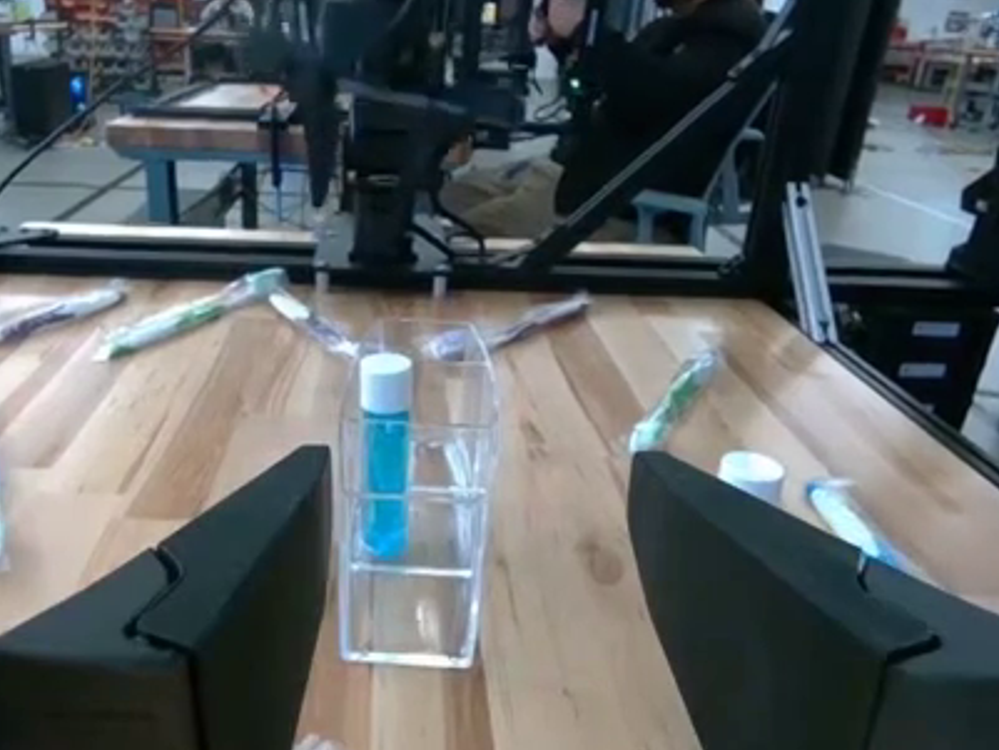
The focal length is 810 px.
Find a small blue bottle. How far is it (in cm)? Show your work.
Location: (384, 367)
Edge pixels: (386, 355), (386, 559)
Span in the image = 559 - 355 = 204 px
Actual span ~ 9.7 cm
Depth = focal length * actual span / span in the image = 810 * 9.7 / 204 = 38.5 cm
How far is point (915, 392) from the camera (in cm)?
80.9
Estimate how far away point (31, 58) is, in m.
4.65
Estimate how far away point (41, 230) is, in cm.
81.7
